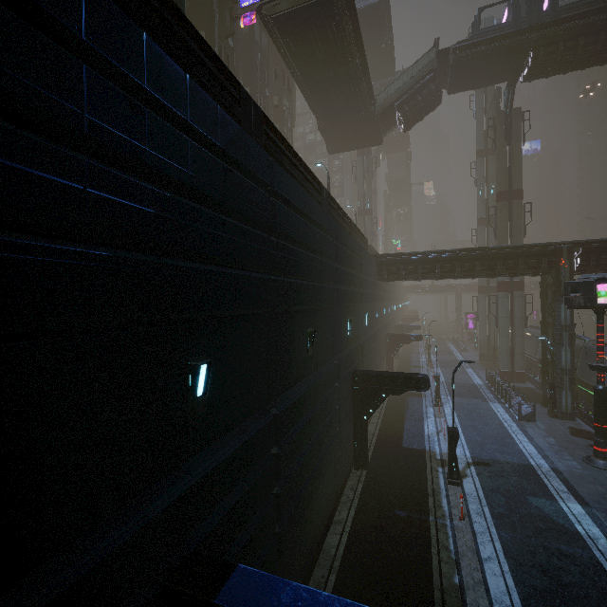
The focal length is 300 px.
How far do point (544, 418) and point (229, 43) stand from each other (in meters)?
35.7

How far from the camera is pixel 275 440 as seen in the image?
7203 millimetres

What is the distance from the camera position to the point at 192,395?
4707 mm

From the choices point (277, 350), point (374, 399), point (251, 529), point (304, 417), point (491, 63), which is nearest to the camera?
point (251, 529)

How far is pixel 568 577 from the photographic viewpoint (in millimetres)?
9203

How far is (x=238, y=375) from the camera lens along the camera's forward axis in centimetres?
600

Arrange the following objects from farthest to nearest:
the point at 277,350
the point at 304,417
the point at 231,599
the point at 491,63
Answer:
the point at 491,63 → the point at 304,417 → the point at 277,350 → the point at 231,599

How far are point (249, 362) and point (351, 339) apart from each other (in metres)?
10.6

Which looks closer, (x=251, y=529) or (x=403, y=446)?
(x=251, y=529)

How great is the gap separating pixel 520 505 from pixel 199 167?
54.5ft

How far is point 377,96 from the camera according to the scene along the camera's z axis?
2911 cm

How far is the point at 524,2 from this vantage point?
26000 millimetres

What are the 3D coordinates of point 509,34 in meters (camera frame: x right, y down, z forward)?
(16.83, -21.94, 24.77)

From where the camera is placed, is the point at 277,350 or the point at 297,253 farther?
the point at 297,253

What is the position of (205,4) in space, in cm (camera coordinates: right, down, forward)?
(-676, -2060, 2089)

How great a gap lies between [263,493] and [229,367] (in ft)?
9.70

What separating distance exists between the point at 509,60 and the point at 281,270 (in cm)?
3343

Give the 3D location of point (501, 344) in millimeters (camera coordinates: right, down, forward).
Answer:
(19924, 4157, 30578)

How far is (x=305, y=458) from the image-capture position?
29.2 ft

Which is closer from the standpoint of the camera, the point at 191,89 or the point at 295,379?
the point at 191,89

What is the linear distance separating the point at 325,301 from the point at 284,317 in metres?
3.29

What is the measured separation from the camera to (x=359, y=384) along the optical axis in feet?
49.5

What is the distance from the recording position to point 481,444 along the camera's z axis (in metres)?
17.7
